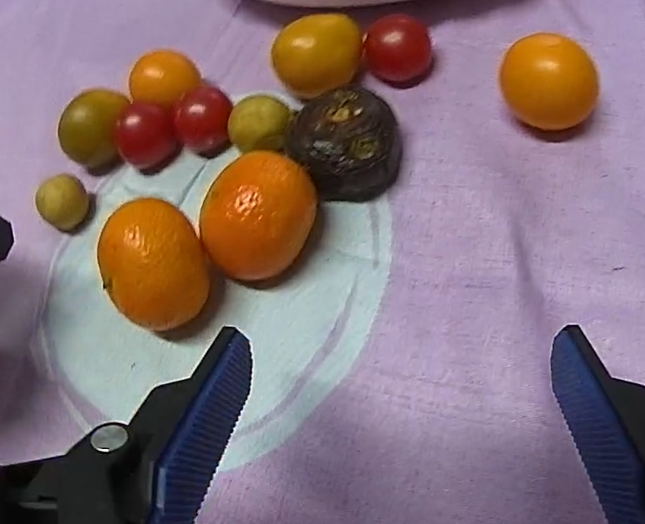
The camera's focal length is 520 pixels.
Give me the depth of the surface at (228, 232). In inches, please.
6.4
Is the camera closer to the surface at (602, 34) than to the surface at (357, 314)?
No
What's the distance from my viewpoint to the surface at (573, 518)? In inches, please.
4.4
How far is the surface at (335, 177) to the surface at (315, 256)? In inches, please.
1.1
